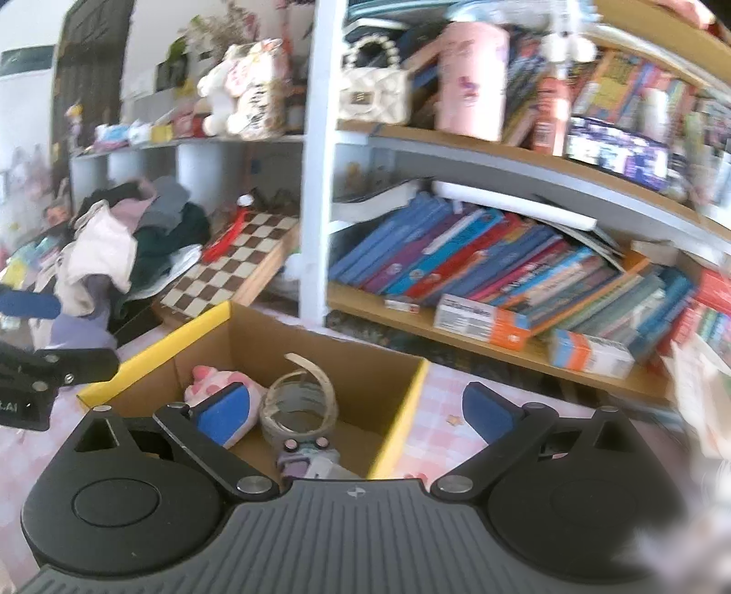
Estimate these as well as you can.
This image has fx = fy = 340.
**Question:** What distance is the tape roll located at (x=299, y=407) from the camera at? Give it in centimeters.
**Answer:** 38.2 cm or so.

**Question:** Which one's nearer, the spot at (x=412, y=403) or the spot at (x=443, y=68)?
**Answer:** The spot at (x=412, y=403) is closer.

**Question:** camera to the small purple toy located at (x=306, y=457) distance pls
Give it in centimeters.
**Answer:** Roughly 28.3 cm from the viewpoint.

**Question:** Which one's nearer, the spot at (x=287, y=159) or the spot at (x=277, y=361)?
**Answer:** It's the spot at (x=277, y=361).

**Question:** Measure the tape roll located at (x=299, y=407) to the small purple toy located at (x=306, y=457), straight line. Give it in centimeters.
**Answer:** About 10.2 cm.

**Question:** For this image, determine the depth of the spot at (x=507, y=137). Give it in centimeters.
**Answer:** The camera is 41.8 cm from the spot at (x=507, y=137).

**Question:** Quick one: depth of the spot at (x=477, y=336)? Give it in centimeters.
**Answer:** About 49.8 cm from the camera.

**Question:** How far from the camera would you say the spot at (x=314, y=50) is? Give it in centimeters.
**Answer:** It's 39.7 cm away.

